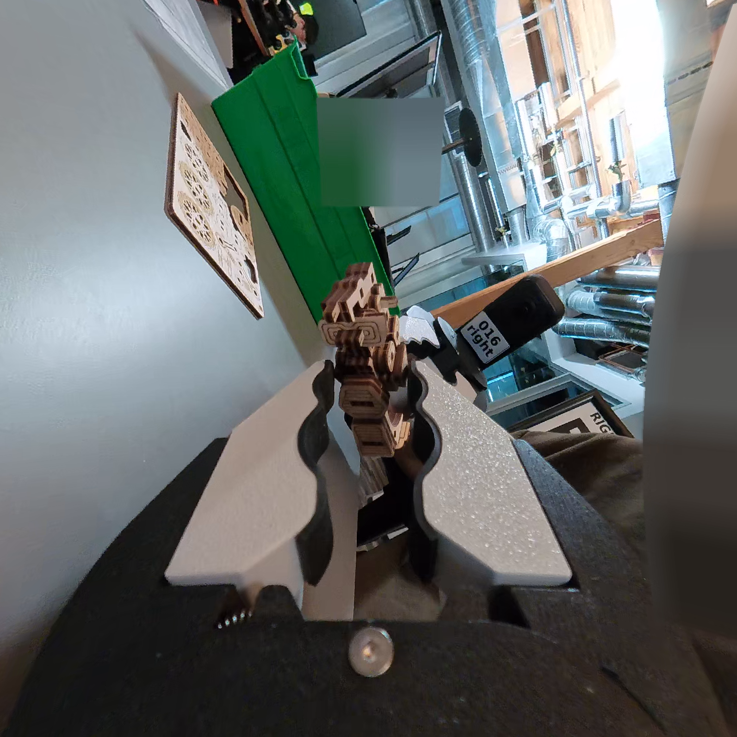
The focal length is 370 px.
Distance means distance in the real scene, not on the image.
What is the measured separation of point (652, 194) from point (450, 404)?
11.265 feet

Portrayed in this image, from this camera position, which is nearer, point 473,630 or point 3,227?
point 473,630

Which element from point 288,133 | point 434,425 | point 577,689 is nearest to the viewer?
point 577,689

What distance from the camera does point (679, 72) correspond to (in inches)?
81.89

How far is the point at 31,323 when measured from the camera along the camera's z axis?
0.337ft

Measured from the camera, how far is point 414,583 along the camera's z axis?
12.12 inches

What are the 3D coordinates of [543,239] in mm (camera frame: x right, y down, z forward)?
(1950, -1391, 4196)

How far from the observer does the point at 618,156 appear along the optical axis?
2620 millimetres

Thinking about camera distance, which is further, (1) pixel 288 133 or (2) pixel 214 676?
(1) pixel 288 133

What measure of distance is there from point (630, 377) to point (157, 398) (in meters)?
4.209

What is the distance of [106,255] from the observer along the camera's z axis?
0.476ft

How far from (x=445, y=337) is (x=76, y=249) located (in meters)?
0.232

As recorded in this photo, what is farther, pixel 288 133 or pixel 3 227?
pixel 288 133

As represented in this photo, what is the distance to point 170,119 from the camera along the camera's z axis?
0.272 metres

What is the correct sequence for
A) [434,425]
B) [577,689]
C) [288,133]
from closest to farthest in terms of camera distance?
[577,689] → [434,425] → [288,133]

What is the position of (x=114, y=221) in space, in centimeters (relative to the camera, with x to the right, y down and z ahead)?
(-10.2, -5.8, 15.9)

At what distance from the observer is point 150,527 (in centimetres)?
7.0

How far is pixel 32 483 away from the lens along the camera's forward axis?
0.278 ft

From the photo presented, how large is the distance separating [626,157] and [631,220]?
73.4cm

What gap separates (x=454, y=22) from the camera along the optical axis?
4.628 m

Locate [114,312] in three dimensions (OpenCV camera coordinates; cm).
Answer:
(-8.9, -1.8, 13.6)

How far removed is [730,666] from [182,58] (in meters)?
0.602

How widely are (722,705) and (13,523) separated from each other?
308 mm
